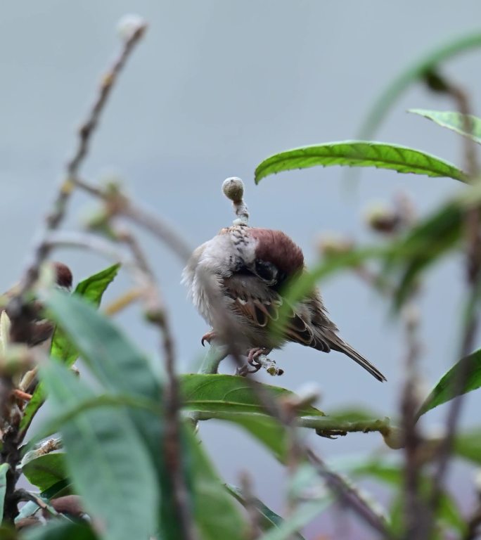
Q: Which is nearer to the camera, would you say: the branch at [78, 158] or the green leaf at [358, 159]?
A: The branch.
